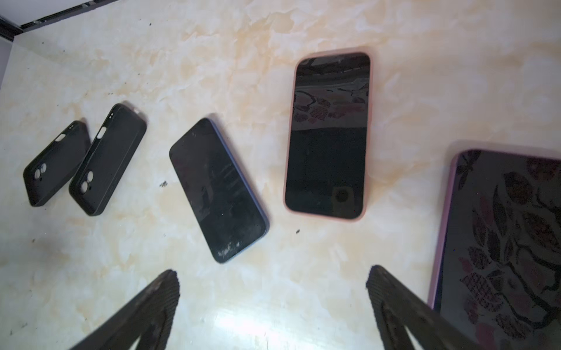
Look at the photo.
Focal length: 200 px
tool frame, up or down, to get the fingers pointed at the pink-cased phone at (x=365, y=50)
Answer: Up
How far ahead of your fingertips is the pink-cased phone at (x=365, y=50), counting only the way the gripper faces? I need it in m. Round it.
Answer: 0.16m
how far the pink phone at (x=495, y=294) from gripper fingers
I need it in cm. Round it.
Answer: 16cm
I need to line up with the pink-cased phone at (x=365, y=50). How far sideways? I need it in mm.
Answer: Right by 96mm
